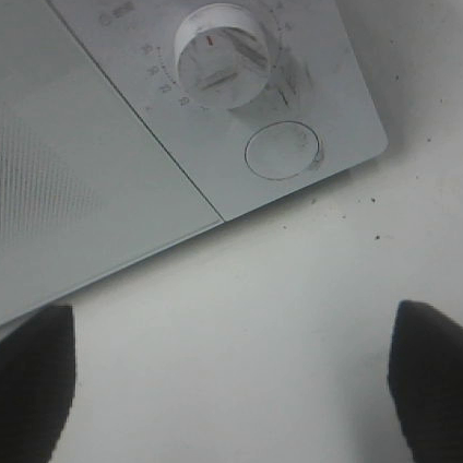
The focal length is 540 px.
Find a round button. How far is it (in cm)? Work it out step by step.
Position in the image: (282, 150)
Endpoints: (249, 166), (314, 134)
Apparent span = √((314 − 249)² + (166 − 134)²) = 72 px
True span ≈ 3.5 cm
Depth = focal length × true span / apparent span = 540 × 3.5 / 72 = 26.2 cm
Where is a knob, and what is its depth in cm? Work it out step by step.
Position in the image: (222, 51)
Endpoints: (222, 3), (222, 107)
Apparent span = 107 − 3 = 104 px
True span ≈ 3.9 cm
Depth = focal length × true span / apparent span = 540 × 3.9 / 104 = 20.2 cm
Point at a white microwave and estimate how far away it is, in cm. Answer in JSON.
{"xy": [87, 111], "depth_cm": 23.3}
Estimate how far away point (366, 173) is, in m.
0.29
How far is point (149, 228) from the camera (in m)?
0.29
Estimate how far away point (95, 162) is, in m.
0.25
